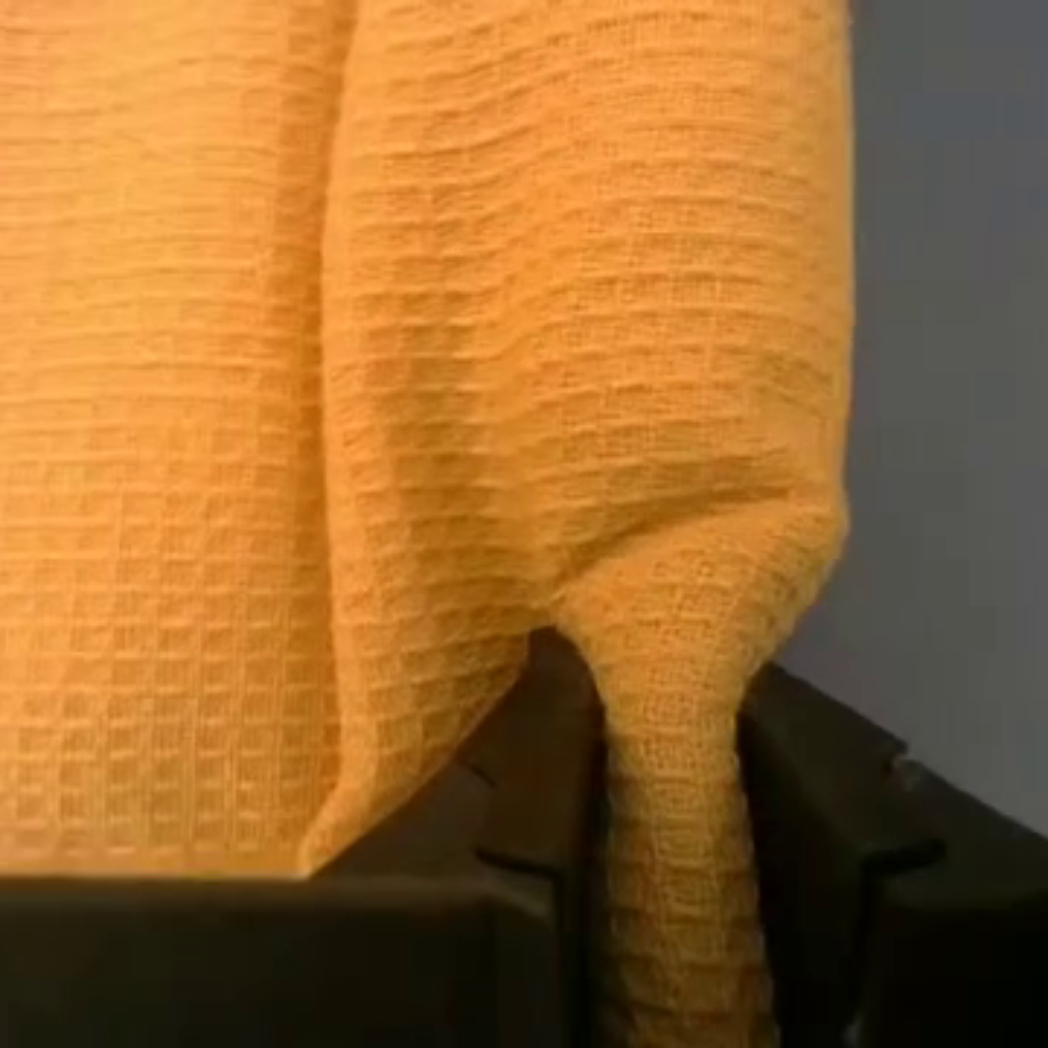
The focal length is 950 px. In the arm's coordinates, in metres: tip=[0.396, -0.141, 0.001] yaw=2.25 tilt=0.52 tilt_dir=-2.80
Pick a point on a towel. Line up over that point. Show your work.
Towel: pixel (673, 676)
Spot straight below the gripper: (640, 699)
Gap right in the picture ≈ -0.005 m, after correcting for the viewing angle (in raw pixels, the point is right of the landing spot)
Gap up in the picture ≈ 0.004 m
Picture right, in the arm's axes = (cos(yaw), sin(yaw)) = (cos(2.25), sin(2.25)) = (-0.628, 0.778)
Picture up, in the arm's axes = (-sin(yaw), cos(yaw)) = (-0.778, -0.628)
Move = gap right × picture right + gap up × picture up = -0.005 × (-0.628, 0.778) + 0.004 × (-0.778, -0.628) = (0.000, -0.006) m
Goal = tip + move = (0.396, -0.141) + (0.000, -0.006) = (0.396, -0.147) m
Distance to move = √(0.000² + (-0.006)²) = 0.006 m
Already lined up (within 0.02 m)? 0.006 < 0.02, so yes
